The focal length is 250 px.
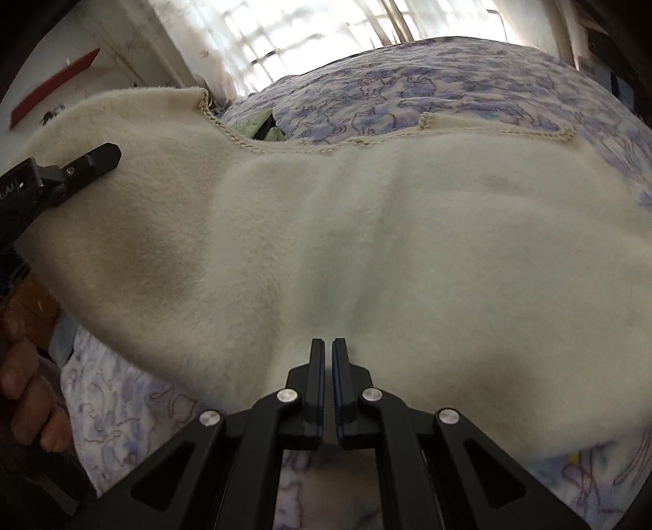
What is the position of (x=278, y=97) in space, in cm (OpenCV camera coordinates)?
(-16.7, -62.8, 67.5)

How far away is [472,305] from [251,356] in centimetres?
11.9

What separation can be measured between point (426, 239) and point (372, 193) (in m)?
0.06

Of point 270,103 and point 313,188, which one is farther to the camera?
point 270,103

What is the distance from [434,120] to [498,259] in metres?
0.22

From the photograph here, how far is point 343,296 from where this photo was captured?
0.14 meters

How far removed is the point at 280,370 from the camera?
127mm

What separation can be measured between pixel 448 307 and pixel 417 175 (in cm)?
10.5

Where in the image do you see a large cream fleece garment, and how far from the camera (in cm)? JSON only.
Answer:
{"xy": [326, 228], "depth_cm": 16.3}

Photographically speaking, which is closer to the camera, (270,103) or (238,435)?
(238,435)

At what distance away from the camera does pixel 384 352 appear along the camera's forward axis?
4.59 inches

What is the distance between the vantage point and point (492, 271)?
0.11 metres

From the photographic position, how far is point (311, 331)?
13.5cm

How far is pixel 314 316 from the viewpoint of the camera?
139mm

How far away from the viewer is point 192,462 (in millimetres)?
45

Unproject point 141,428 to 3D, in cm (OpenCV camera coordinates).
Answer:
(-19.5, 15.5, 17.4)

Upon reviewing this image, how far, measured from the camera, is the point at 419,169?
0.17 meters

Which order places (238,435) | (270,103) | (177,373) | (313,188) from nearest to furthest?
(238,435), (177,373), (313,188), (270,103)
